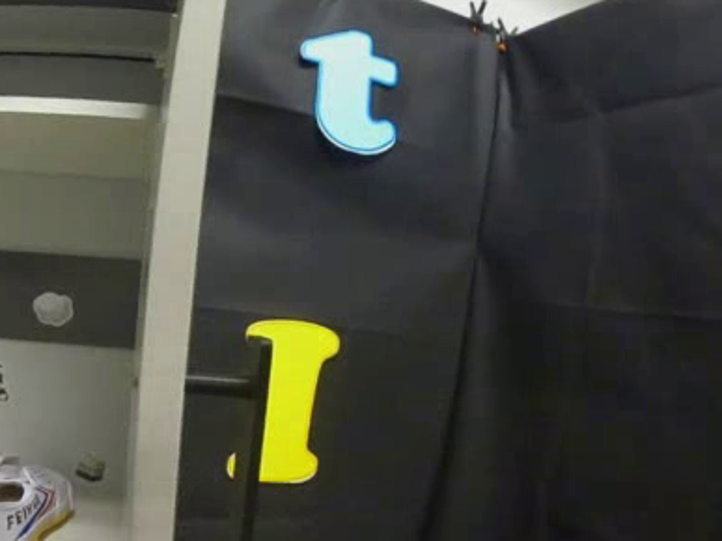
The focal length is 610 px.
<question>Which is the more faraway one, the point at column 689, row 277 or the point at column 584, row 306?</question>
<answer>the point at column 584, row 306</answer>
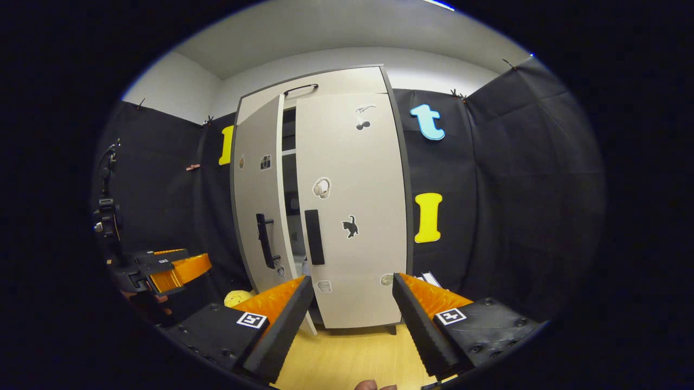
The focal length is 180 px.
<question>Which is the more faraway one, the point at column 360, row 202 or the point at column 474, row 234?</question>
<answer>the point at column 474, row 234</answer>
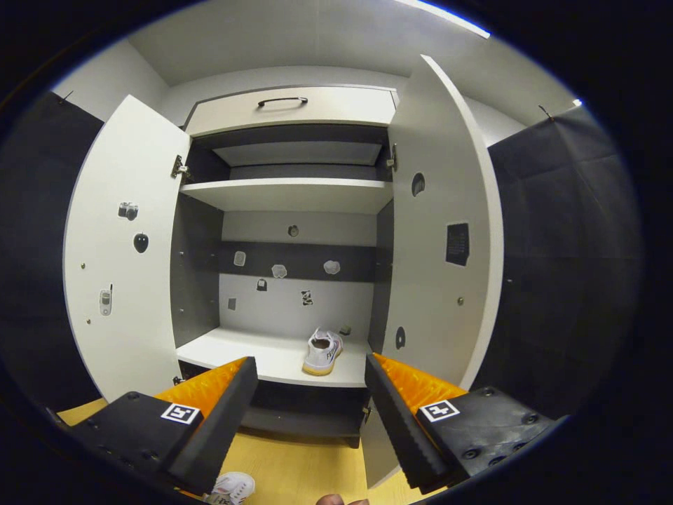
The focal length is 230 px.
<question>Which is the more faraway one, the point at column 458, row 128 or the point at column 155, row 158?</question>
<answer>the point at column 155, row 158</answer>
